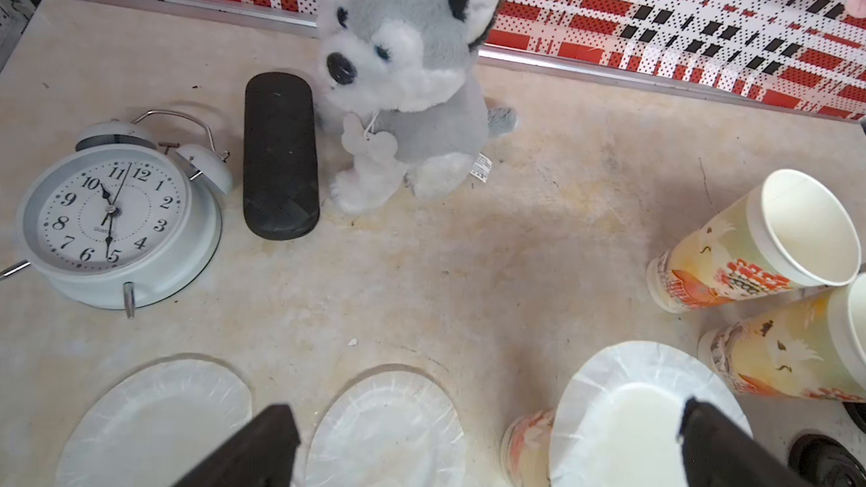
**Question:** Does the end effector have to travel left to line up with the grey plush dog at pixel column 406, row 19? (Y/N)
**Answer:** Y

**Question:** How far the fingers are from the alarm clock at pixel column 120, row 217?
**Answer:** About 13.6 inches

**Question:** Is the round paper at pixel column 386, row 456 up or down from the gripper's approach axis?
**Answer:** Down

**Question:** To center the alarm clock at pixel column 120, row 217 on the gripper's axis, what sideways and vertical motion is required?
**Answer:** Left 10.8 inches, down 2.5 inches

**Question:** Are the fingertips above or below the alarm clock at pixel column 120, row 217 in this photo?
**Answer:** Below

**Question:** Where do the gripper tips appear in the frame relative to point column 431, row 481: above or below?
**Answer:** Above

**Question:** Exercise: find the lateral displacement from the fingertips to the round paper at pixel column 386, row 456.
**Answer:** Left 3.1 inches

